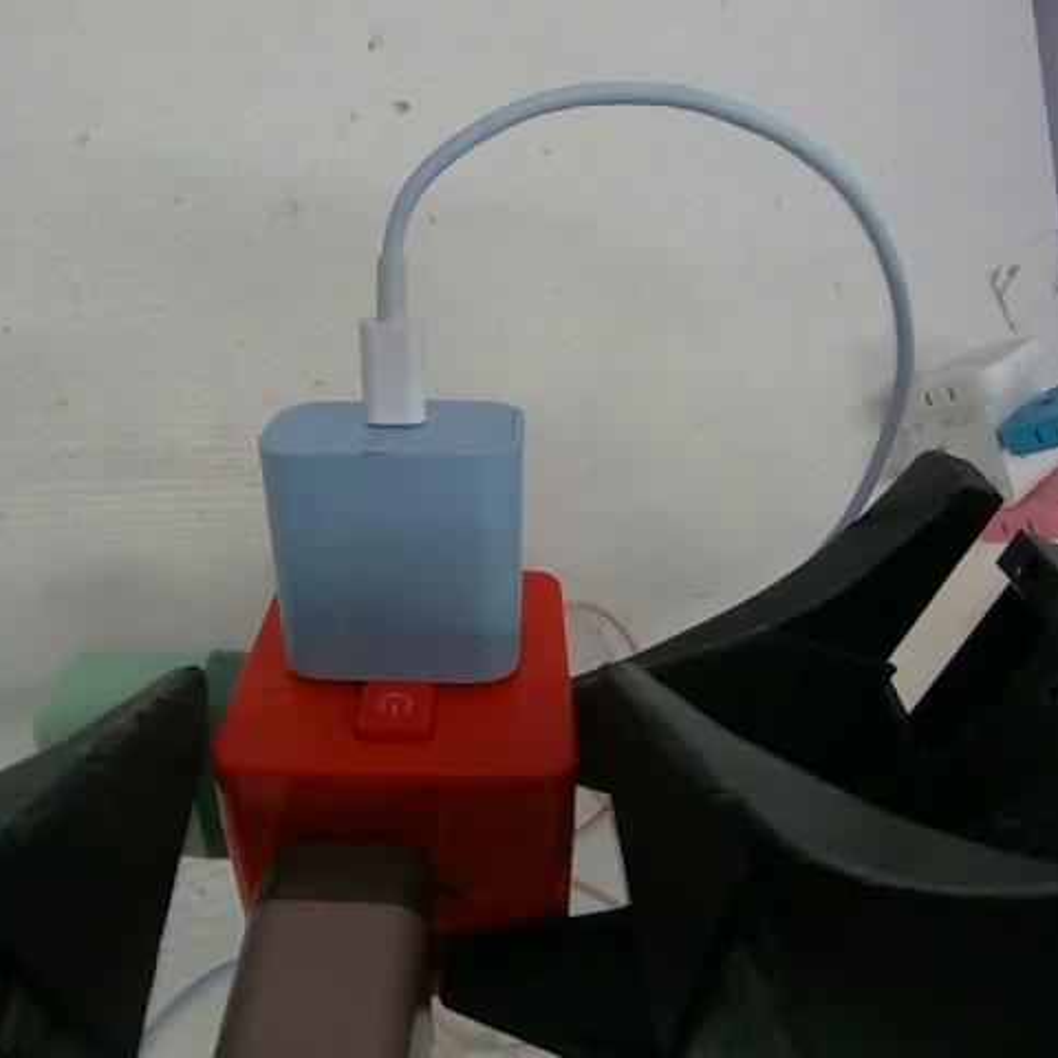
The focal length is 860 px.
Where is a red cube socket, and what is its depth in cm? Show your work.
Position in the image: (461, 772)
Edge pixels: (218, 781), (575, 745)
Span in pixels = √((575 - 218)² + (781 - 745)²) = 359 px
True span ≈ 5.7 cm
Distance from the camera = focal length · true span / span in pixels = 860 · 5.7 / 359 = 13.7 cm
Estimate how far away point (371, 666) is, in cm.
14.6
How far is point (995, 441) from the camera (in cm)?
44.0
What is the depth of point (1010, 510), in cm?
45.0
